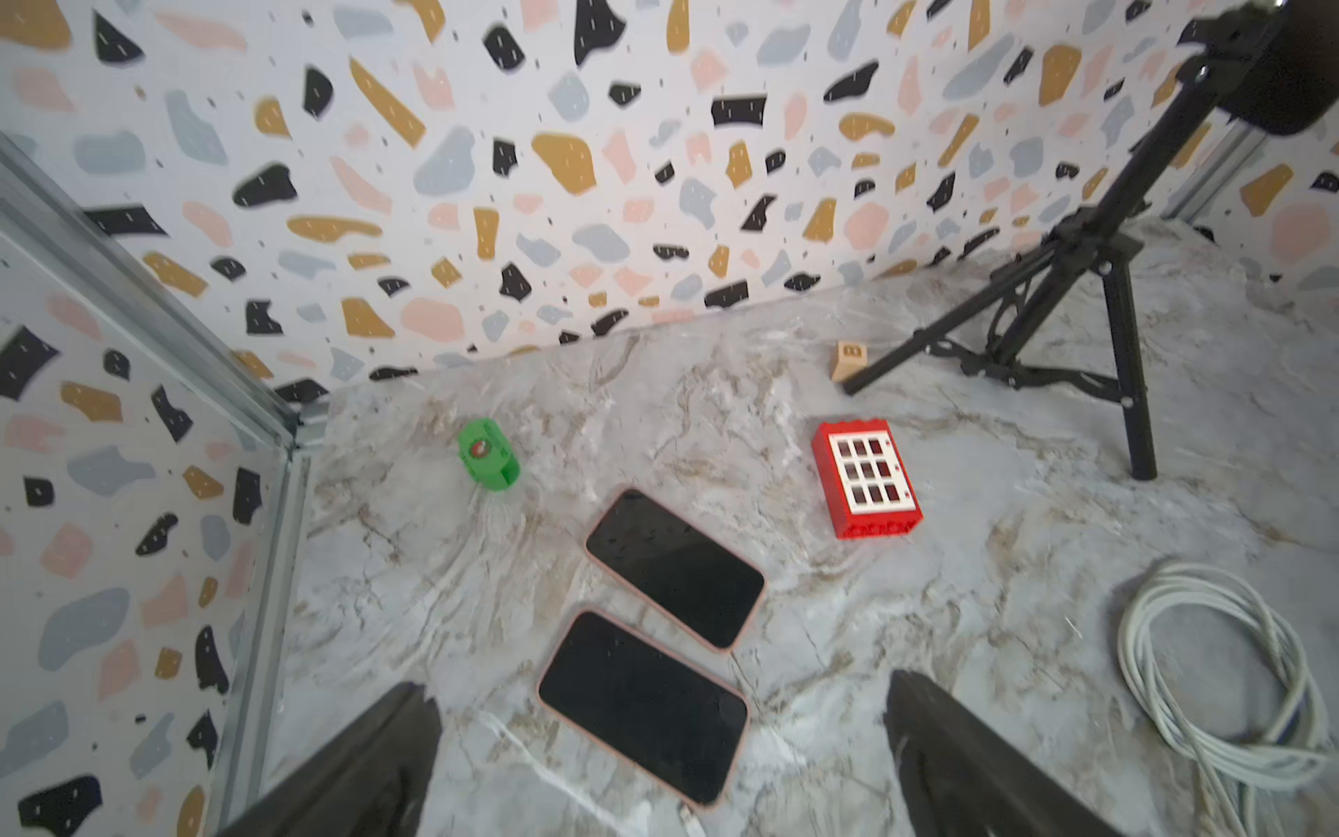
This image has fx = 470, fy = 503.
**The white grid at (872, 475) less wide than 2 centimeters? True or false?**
False

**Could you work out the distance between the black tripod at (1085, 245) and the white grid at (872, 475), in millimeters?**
231 millimeters

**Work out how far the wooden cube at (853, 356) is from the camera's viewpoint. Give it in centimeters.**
48.7 centimeters

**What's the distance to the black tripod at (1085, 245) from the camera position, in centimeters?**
36.7 centimeters

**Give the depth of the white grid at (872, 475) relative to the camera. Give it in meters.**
0.410 meters

